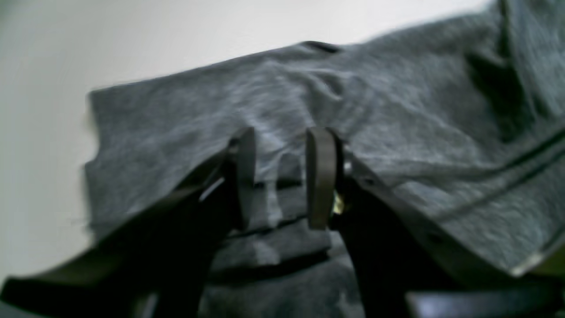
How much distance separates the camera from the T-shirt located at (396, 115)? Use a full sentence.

The camera sees the T-shirt located at (396, 115) at a depth of 183 mm.

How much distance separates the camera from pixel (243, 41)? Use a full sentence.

The camera sees pixel (243, 41) at a depth of 219 mm.

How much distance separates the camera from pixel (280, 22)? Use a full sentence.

The camera sees pixel (280, 22) at a depth of 220 mm.

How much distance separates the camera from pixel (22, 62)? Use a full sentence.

The camera sees pixel (22, 62) at a depth of 237 mm.

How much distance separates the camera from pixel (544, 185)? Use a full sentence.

The camera sees pixel (544, 185) at a depth of 160 mm.

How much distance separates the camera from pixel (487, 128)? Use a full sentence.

The camera sees pixel (487, 128) at a depth of 176 mm.

